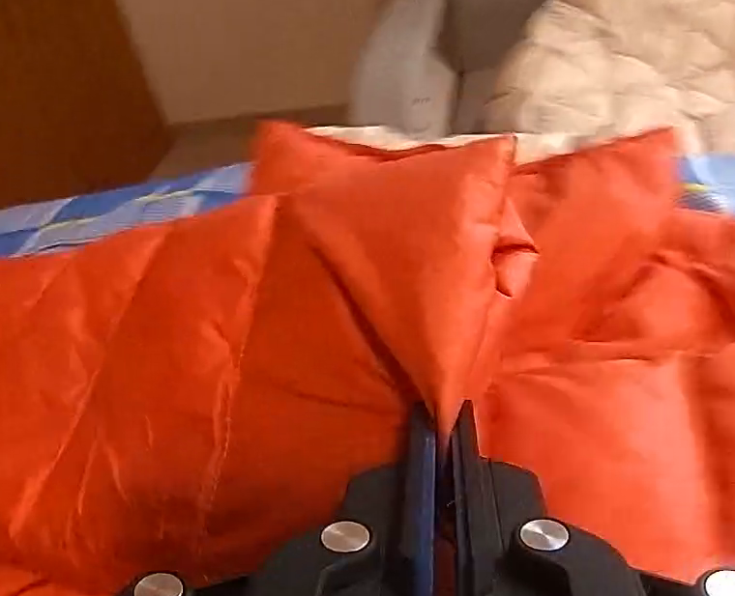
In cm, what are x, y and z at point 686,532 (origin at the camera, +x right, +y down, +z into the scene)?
(8.5, 6.6, 13.8)

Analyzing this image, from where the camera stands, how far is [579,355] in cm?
21.4

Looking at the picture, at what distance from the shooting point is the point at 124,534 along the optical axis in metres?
0.153

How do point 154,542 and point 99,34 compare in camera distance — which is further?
point 99,34

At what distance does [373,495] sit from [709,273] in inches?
8.06

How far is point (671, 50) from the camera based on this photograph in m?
0.608

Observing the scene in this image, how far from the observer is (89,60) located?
129.4 centimetres

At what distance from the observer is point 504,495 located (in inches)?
3.61

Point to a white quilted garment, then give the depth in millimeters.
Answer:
(684,63), 609 millimeters

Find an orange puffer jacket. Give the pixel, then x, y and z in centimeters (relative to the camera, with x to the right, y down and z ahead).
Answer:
(732, 401), at (11.1, 3.3, 15.7)

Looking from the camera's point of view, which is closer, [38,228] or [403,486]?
[403,486]

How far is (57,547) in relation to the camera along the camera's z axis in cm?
15.8

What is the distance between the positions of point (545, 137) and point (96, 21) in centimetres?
127.7

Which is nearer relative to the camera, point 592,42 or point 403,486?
point 403,486

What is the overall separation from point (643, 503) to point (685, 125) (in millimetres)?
519

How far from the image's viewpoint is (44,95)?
1.174 meters

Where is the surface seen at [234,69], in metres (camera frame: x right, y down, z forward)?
(-0.360, -0.592, 1.460)

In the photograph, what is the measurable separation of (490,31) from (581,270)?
730 mm

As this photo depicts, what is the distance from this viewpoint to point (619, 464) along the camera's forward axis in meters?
0.156
